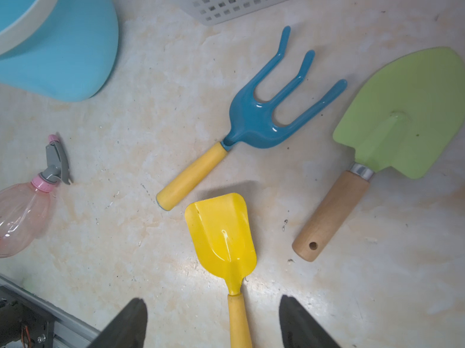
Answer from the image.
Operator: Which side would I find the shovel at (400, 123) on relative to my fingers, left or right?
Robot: Right.
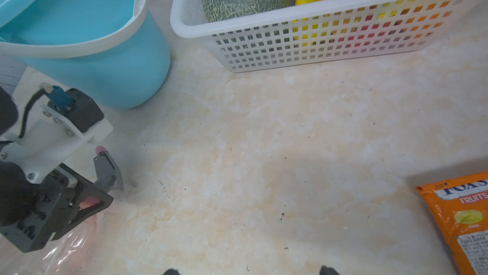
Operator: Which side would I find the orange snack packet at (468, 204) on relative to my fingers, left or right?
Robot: Right.
